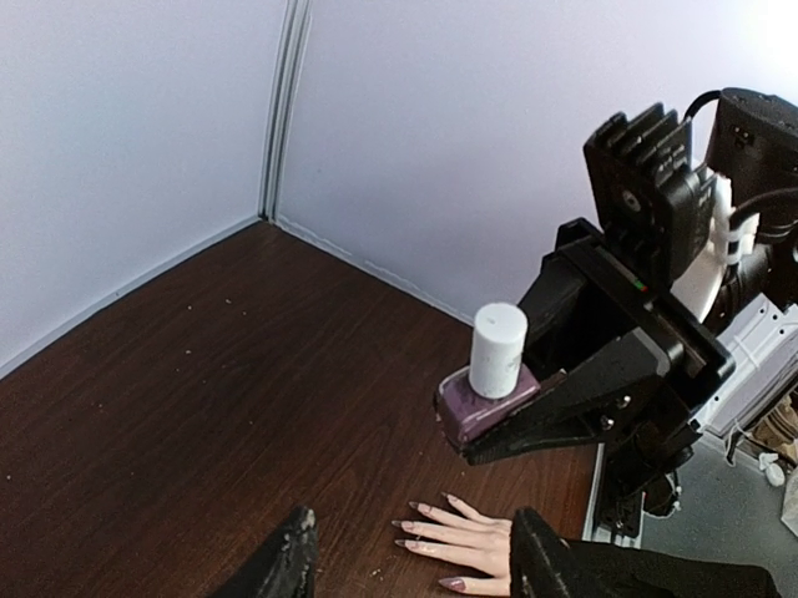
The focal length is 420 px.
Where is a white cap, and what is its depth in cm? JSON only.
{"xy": [500, 323], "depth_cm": 12.1}
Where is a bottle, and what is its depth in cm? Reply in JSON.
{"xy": [489, 389], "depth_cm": 13.4}
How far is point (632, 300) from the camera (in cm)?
14.9
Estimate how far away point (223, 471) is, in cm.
38.9
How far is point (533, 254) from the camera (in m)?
0.637
